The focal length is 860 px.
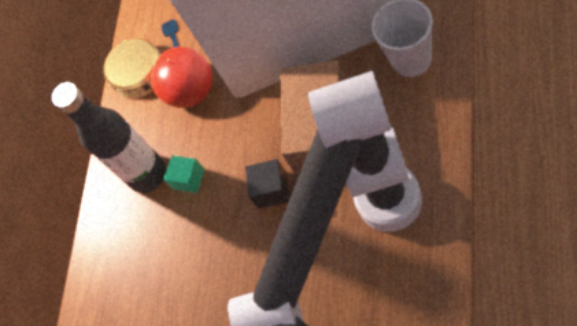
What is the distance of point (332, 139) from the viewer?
0.832 m

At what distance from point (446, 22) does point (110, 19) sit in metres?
0.938

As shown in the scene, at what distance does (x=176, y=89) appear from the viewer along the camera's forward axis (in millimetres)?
1148

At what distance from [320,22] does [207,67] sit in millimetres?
173

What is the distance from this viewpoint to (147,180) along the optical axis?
114.3cm

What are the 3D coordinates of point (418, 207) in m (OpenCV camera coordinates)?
(0.156, 0.053, 1.043)

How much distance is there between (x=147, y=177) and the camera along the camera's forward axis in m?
1.139

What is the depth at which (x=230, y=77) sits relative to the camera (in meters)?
1.143

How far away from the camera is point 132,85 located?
1.207 meters

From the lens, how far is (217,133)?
1.179 m

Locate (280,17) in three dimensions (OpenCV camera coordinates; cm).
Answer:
(-1.0, -18.1, 106.5)

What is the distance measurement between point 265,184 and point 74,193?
74.3cm

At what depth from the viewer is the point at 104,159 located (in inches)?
42.16

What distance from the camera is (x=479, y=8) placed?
1860mm

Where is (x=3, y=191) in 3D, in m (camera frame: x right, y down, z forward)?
(-0.490, 0.048, 1.477)
